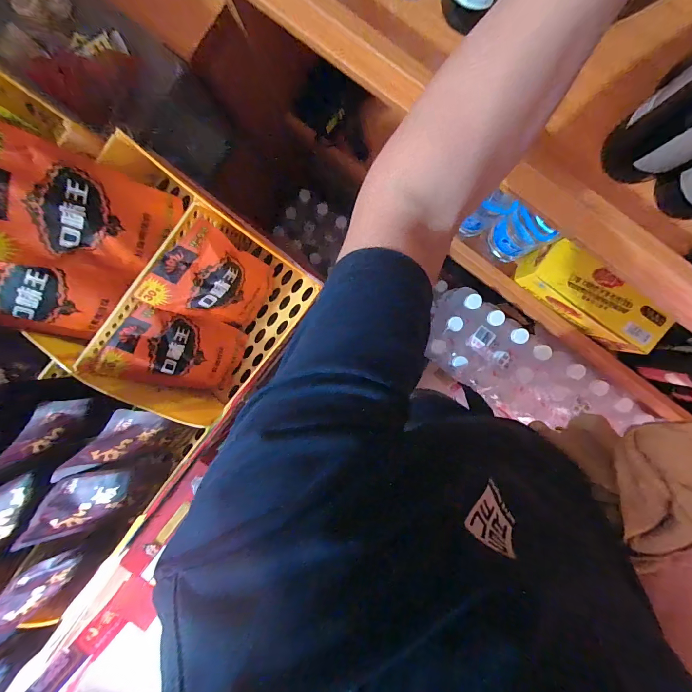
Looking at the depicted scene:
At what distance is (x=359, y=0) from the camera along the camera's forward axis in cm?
43.0

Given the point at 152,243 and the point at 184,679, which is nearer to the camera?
the point at 184,679

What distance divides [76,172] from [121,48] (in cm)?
21.4

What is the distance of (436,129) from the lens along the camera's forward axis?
21.3 cm

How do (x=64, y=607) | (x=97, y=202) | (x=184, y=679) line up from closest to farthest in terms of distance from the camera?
(x=184, y=679) → (x=97, y=202) → (x=64, y=607)

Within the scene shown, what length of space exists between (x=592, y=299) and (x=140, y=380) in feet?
2.618

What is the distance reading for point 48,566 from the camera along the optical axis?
0.556m

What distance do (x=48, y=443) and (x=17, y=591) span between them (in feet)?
0.867

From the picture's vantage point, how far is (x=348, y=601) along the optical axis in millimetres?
143

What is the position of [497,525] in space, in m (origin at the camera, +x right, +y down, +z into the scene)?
(0.096, 0.113, 0.218)

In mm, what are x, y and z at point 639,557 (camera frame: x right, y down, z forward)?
(311, 224, 367)

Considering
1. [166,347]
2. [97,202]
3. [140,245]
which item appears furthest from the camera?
[166,347]

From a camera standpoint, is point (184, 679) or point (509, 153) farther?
point (509, 153)

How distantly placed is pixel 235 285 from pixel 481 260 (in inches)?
20.64

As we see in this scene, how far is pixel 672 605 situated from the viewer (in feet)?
1.197

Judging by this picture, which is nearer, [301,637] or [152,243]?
[301,637]

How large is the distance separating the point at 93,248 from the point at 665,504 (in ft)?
2.374

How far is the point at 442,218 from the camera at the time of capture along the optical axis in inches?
9.30

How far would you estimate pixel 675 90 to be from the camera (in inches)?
12.27

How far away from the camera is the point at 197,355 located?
1.963 feet

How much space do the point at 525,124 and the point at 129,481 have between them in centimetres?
74.5

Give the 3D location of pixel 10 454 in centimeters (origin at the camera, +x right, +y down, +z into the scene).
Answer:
(-41.5, 13.4, 42.9)

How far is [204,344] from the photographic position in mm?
602
